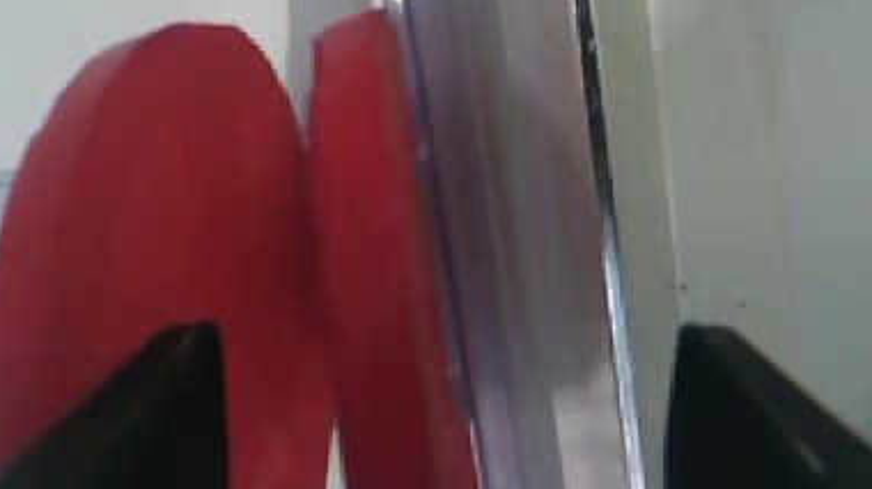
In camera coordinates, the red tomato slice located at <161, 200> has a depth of 0.123 m.
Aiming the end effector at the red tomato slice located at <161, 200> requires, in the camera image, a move up.
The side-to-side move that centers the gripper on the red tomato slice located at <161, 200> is 0.031 m left.
